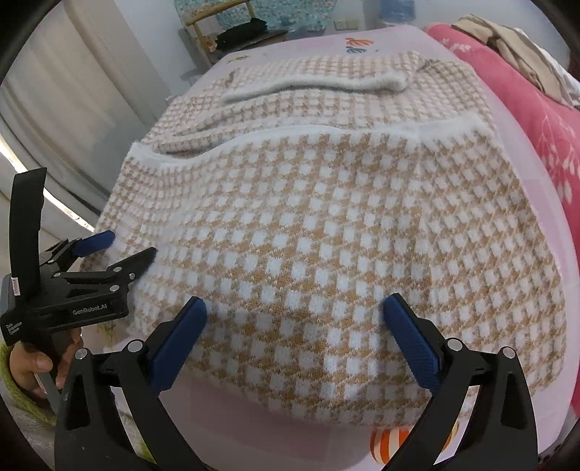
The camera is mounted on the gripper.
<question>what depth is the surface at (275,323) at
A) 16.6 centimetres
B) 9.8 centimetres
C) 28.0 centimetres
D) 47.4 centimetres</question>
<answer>B</answer>
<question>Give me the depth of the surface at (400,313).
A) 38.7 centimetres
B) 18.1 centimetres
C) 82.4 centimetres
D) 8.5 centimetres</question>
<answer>D</answer>
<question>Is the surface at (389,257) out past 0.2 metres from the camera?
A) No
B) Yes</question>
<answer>A</answer>
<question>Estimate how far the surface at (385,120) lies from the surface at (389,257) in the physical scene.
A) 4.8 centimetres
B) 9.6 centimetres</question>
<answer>B</answer>
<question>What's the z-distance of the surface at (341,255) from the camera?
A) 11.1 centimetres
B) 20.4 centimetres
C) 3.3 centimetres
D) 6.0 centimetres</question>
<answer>A</answer>
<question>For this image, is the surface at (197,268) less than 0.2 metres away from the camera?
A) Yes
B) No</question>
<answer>A</answer>
